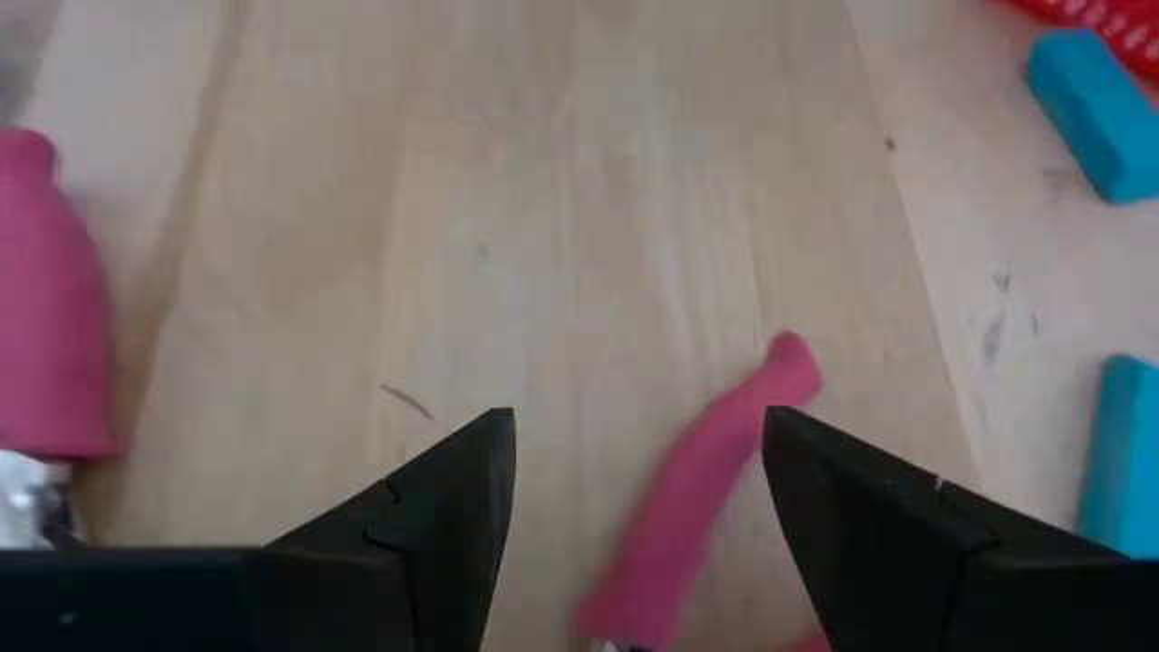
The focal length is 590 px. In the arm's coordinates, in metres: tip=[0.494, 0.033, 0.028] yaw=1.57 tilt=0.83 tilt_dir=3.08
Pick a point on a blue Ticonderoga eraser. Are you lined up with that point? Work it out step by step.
Blue Ticonderoga eraser: pixel (1089, 93)
Where the gripper would land if lowered straight down: (621, 458)
Error right in the image ≈ 0.142 m
Error up in the image ≈ 0.109 m
Image right, in the arm's axes = (cos(yaw), sin(yaw)) = (cos(1.57), sin(1.57)) = (0.001, 1.000)
Image up, in the arm's axes = (-sin(yaw), cos(yaw)) = (-1.000, 0.001)
Move = error right × image right + error up × image up = 0.142 × (0.001, 1.000) + 0.109 × (-1.000, 0.001) = (-0.109, 0.142) m
New position = tip + move = (0.494, 0.033) + (-0.109, 0.142) = (0.385, 0.175) m
Length of the move = √((-0.109)² + 0.142²) = 0.179 m
Lined up (within 0.02 m)? 0.179 ≥ 0.02, so no
